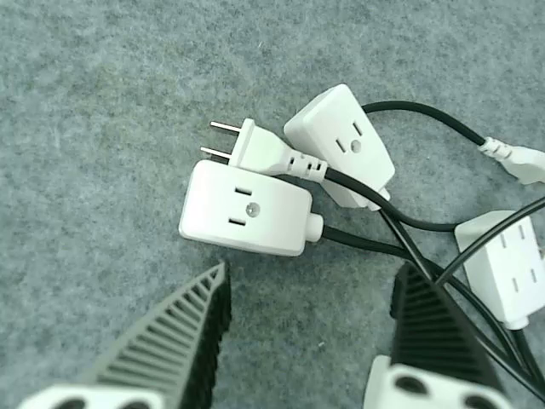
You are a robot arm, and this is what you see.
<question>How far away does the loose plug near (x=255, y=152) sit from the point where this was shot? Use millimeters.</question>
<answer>158 millimeters</answer>
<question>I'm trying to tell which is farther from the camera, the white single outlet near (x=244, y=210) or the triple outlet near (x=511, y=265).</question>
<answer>The triple outlet</answer>
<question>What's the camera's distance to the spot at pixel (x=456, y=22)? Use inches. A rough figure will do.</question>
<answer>9 inches</answer>
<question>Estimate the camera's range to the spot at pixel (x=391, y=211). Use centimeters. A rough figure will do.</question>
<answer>18 centimeters</answer>
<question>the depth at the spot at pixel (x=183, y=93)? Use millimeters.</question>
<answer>172 millimeters</answer>
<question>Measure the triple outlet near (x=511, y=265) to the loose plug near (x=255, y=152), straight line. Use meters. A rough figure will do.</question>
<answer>0.13 meters</answer>
